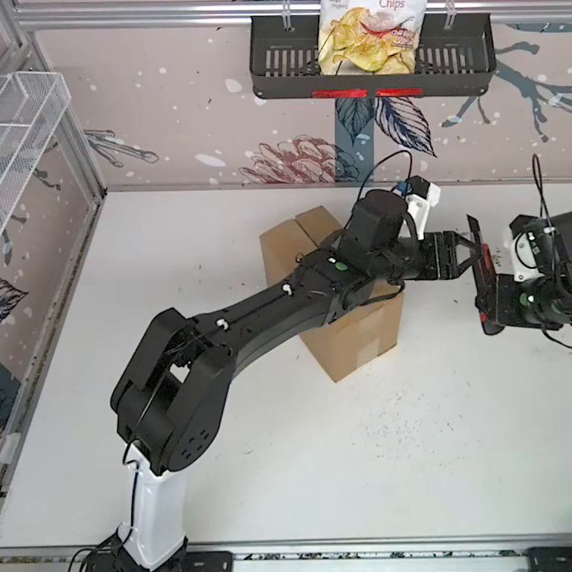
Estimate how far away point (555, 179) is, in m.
1.28
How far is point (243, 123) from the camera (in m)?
1.17
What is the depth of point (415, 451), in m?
0.86
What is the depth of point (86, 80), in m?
1.08
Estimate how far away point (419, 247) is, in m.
0.76
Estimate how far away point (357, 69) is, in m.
0.89
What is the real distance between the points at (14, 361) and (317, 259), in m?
0.65
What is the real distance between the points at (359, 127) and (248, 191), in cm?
29.6
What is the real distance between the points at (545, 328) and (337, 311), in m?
0.26
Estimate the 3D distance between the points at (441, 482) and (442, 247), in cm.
37.1
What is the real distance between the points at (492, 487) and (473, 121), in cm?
70.9
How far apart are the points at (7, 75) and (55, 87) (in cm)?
8.7
